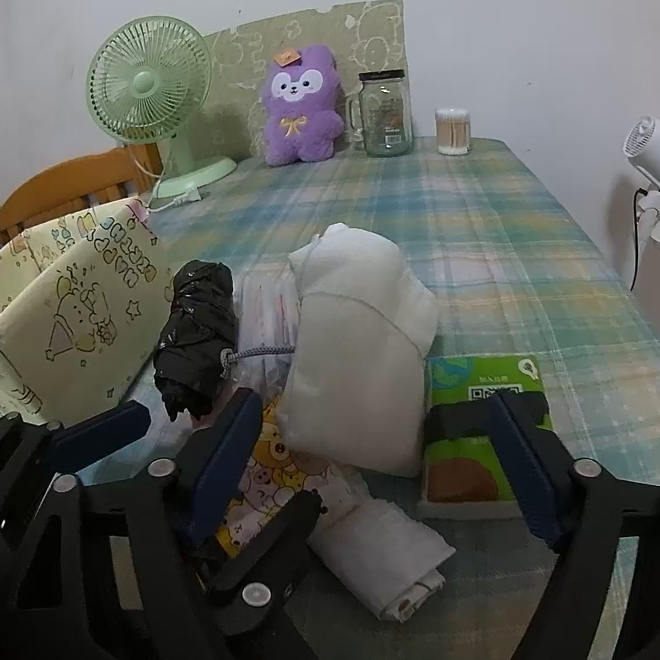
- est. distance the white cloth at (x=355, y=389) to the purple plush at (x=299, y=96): 56.0 cm
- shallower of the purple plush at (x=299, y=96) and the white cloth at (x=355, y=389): The white cloth
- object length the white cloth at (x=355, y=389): 8.8 cm
